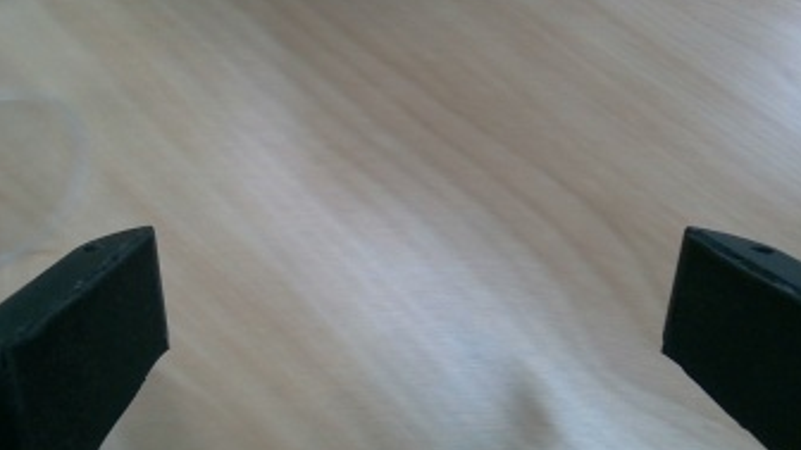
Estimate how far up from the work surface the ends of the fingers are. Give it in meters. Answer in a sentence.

The fingertips are 0.041 m off the work surface.

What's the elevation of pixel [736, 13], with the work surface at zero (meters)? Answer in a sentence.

Pixel [736, 13] is 0.000 m above the work surface.

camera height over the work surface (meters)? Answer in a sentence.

The lens's height over the work surface is 0.144 m.

